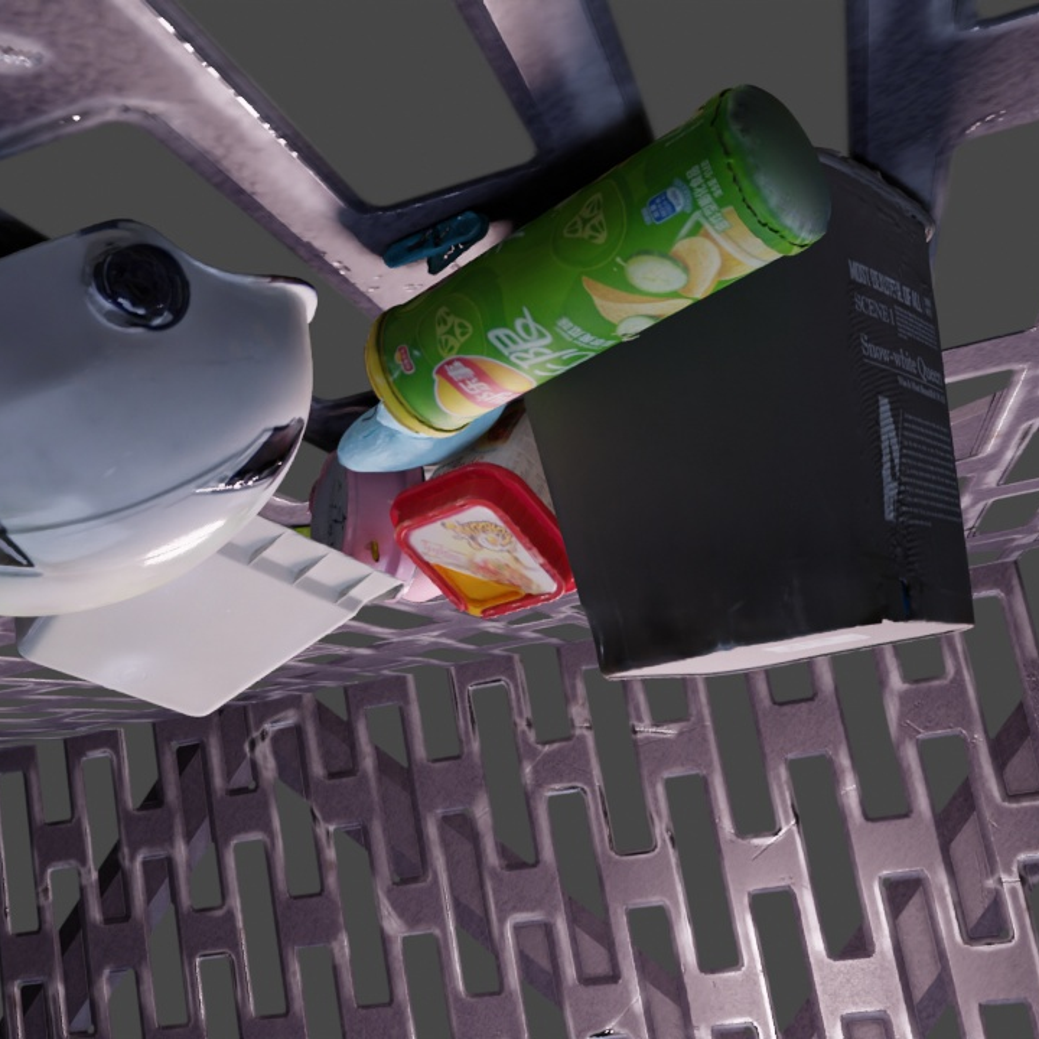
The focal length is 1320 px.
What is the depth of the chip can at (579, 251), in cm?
59.2
